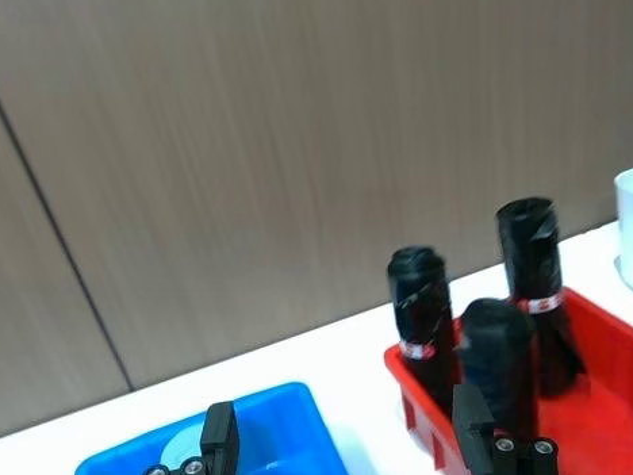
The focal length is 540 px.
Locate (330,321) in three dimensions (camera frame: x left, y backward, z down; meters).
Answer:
(-0.016, -0.598, 0.094)

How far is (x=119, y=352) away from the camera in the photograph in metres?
0.534

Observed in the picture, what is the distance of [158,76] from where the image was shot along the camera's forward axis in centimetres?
45.4

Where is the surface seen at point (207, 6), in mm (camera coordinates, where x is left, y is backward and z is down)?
(91, -444, -193)

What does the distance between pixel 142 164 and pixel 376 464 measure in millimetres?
322

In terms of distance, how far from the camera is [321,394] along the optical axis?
49.9 cm

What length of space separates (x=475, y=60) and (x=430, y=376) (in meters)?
0.324

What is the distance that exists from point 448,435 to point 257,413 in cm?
14.4

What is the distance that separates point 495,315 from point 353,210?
0.289m

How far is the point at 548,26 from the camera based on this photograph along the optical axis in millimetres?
541

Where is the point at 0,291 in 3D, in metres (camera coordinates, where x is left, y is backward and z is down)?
(0.283, -0.477, 0.048)

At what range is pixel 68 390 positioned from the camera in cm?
53.2

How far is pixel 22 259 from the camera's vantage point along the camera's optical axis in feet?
1.553

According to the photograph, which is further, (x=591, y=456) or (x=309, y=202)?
(x=309, y=202)

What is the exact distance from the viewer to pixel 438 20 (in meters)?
0.507

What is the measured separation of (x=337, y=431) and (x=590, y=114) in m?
0.448

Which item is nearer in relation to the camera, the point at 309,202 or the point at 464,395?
the point at 464,395

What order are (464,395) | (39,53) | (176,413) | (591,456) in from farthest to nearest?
1. (176,413)
2. (39,53)
3. (591,456)
4. (464,395)

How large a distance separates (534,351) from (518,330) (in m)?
0.021

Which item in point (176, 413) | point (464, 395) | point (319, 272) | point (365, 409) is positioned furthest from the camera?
point (319, 272)

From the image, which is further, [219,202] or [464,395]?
[219,202]

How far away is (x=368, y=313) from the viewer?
0.604m

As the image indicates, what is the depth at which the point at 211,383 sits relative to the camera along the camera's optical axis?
0.545 m
